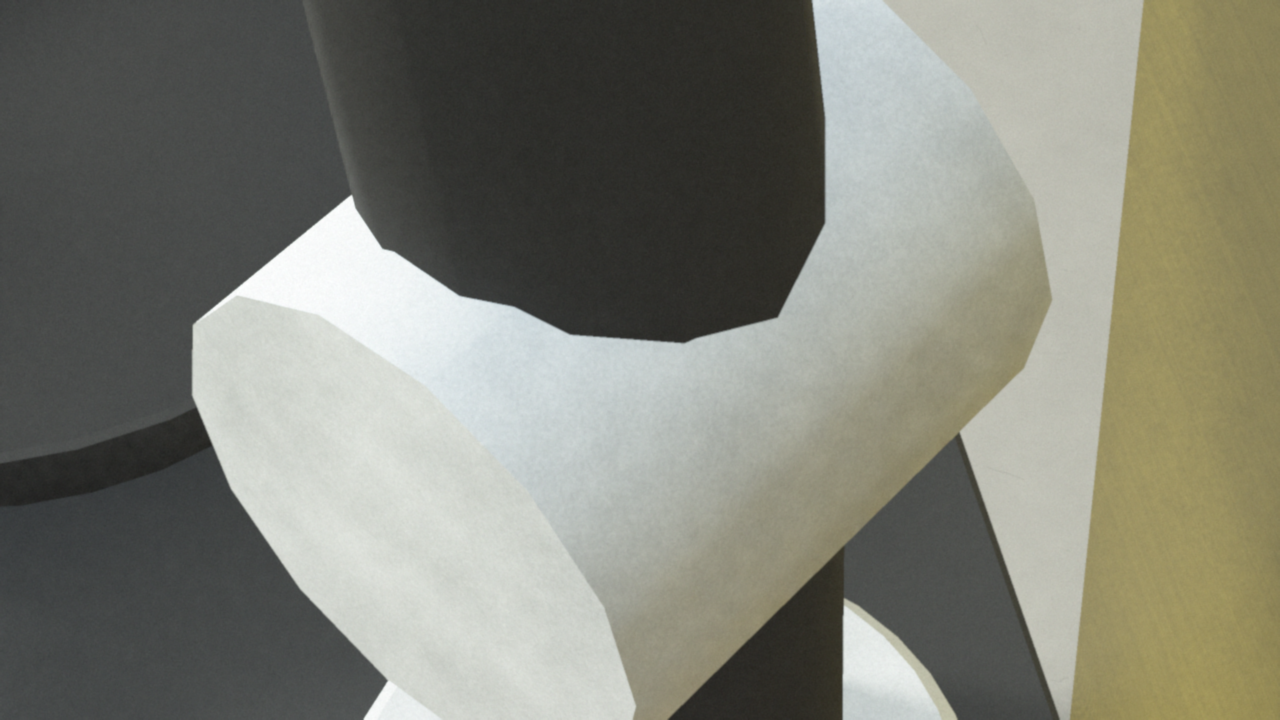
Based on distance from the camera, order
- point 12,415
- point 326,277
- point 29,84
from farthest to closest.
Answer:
1. point 29,84
2. point 12,415
3. point 326,277

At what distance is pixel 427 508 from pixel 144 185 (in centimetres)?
32.5

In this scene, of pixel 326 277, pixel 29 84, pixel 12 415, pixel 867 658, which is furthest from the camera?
pixel 29 84

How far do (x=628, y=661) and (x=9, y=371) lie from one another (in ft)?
1.05

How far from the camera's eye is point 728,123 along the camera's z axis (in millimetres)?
485

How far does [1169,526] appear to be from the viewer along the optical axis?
56.42 inches

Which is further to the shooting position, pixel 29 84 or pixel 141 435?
pixel 29 84

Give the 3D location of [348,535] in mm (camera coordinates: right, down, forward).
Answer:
(-48, 29, 549)

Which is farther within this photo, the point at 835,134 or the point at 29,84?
the point at 29,84

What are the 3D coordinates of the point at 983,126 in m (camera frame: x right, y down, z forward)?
(0.056, -0.038, 0.542)

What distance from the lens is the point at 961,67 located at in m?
2.08

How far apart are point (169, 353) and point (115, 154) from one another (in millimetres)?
69

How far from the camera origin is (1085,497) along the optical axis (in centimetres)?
185.7

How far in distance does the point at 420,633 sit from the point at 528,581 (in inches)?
1.90

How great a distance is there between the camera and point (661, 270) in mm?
496

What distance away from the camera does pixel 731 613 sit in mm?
523

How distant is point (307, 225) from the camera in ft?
2.67

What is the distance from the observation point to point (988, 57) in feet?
6.83

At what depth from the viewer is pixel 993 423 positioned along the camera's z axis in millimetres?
1893

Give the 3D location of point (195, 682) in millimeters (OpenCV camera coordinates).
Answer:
(-98, 71, 733)

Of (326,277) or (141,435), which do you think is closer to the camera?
(326,277)

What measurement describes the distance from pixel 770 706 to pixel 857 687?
0.10 m

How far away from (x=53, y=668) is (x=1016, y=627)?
8.42 inches
